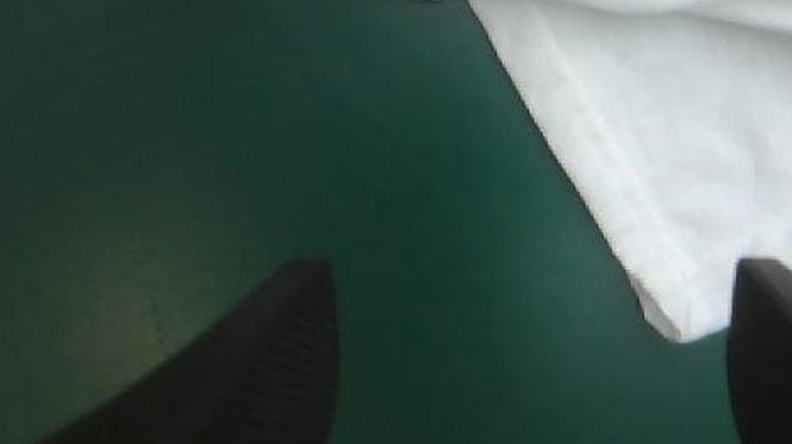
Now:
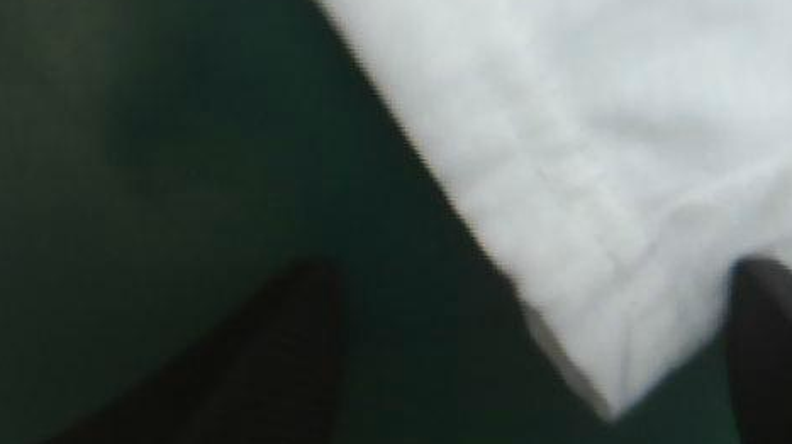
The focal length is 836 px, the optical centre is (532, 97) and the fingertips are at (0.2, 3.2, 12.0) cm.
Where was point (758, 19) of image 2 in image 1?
[733, 177]
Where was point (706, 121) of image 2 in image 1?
[716, 218]
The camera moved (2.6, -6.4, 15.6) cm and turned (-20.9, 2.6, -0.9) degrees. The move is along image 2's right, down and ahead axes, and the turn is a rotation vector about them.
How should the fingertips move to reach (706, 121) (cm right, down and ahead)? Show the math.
Match in image 1: (716, 218)
Lens distortion: small
Corrected for the turn = (716, 218) rotated by (20.9, -2.6, 0.9) degrees = (679, -88)
Parallax in y = -88 - 121 = -209 px
Pixels from centre = -88 - 97 = -185 px
Depth = (focal length · move down - pixels from centre · move ahead) / parallax = (836 · (-6.4) - (-185) · 15.6) / (-209) = (-5350.4 - (-2886)) / (-209) = -2464.4 / (-209) = 11.8 cm
Right of the camera = (x - centre x) · depth / focal length = (706 - 532) · 11.8 / 836 = 2.5 cm
Down from the camera = (y - centre y) · depth / focal length = (121 - 97) · 11.8 / 836 = 0.3 cm
Offset = (right, down, depth) - fingertips = (2.5, 0.3, 11.8) - (0.2, 3.2, 12.0) = (2.3, -2.9, -0.2) cm
Between the fingers? no
